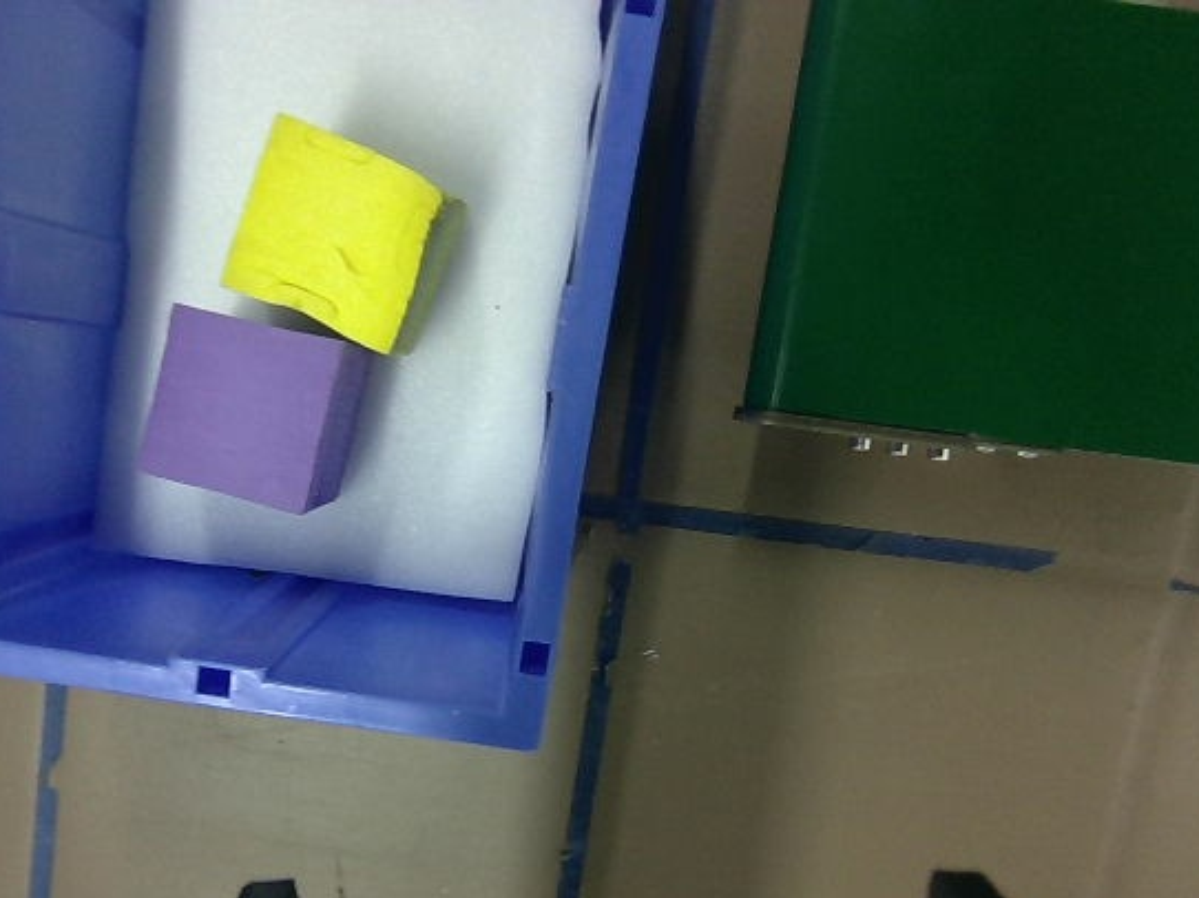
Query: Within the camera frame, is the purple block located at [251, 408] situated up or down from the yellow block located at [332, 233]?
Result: down
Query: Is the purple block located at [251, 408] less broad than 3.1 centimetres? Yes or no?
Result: no
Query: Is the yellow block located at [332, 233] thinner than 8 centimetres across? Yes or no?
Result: yes
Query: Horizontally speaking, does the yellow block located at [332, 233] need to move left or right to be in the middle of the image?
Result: right
